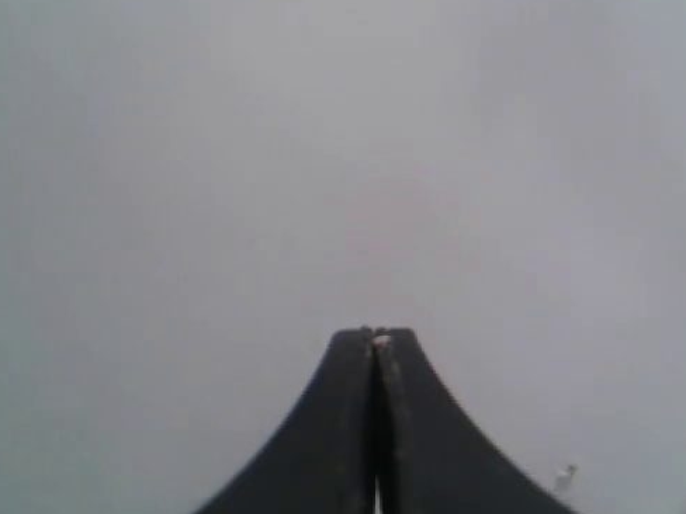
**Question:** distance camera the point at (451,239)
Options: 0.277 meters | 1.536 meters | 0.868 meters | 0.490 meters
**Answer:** 0.490 meters

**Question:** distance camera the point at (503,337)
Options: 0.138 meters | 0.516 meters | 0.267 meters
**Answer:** 0.516 meters

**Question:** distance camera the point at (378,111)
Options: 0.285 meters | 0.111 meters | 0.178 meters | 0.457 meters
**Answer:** 0.457 meters

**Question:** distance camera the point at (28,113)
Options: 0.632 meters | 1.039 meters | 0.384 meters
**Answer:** 0.384 meters

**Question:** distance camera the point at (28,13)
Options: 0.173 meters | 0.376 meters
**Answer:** 0.376 meters

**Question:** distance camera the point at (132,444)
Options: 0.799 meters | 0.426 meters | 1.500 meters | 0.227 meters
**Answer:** 0.426 meters

